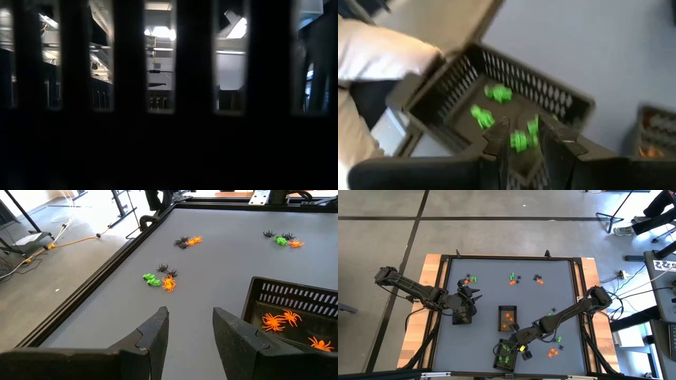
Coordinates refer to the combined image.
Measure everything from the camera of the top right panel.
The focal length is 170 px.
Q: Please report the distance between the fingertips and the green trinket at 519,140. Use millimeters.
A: 88
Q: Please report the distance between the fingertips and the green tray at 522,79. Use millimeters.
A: 91
